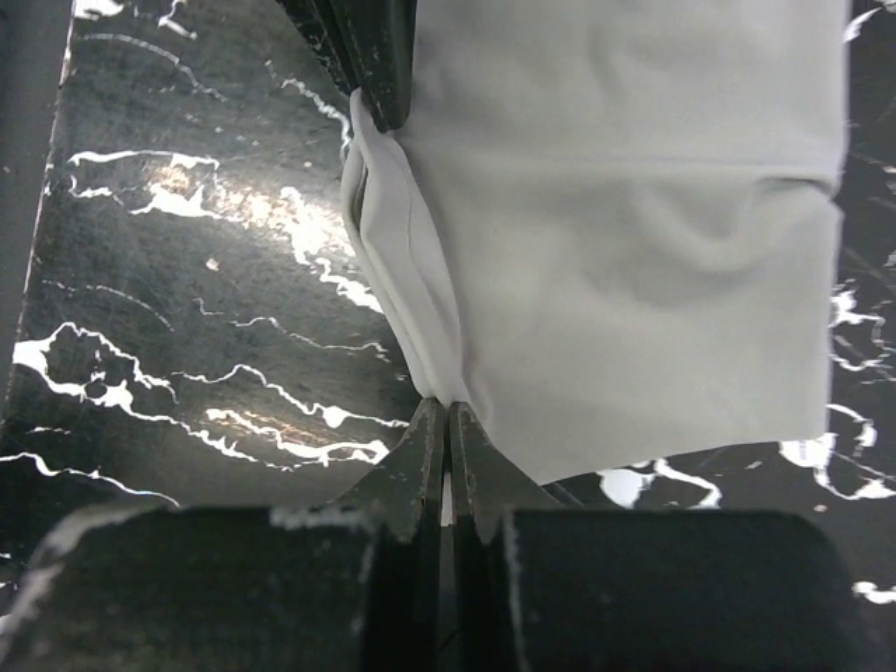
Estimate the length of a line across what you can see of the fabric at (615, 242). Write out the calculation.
Actual span ≈ 14.5 cm
Edges: (350, 242), (839, 242)
Apparent span = 839 - 350 = 489 px
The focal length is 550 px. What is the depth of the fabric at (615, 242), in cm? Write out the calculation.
Depth = focal length × actual span / apparent span = 550 × 14.5 / 489 = 16.3 cm
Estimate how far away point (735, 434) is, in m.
0.177
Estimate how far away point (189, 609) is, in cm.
3.0
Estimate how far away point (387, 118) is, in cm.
13.4
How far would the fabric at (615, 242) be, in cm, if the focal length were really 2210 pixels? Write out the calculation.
Depth = focal length × actual span / apparent span = 2210 × 14.5 / 489 = 65.5 cm
